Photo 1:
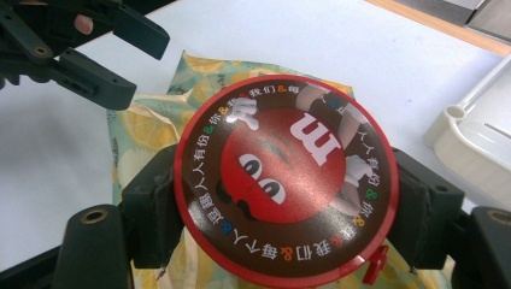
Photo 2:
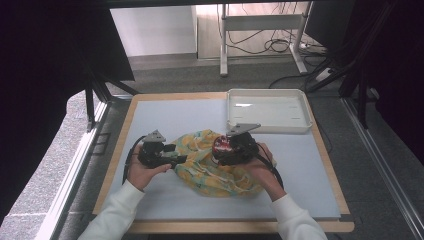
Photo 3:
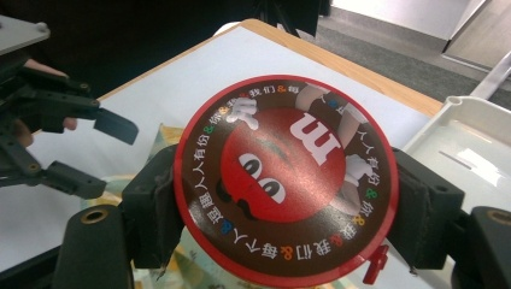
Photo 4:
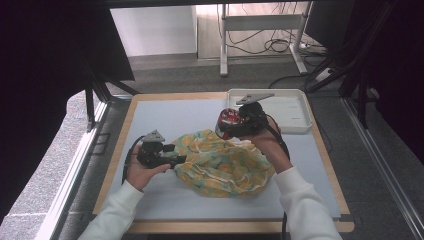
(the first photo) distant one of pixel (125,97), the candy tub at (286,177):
pixel (125,97)
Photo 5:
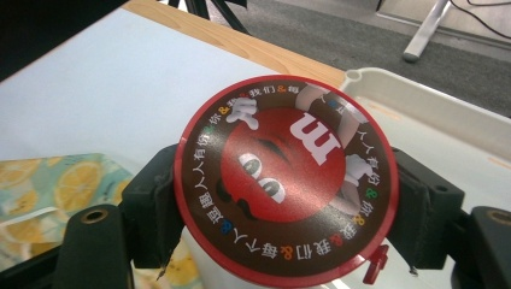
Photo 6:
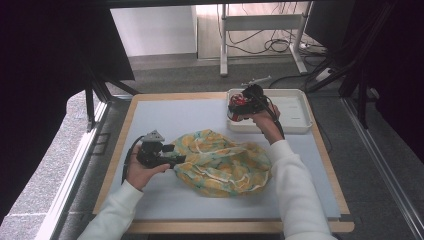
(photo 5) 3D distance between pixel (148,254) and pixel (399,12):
66.9 in
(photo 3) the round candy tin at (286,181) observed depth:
3.0 in
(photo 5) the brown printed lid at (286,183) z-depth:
3.0 in
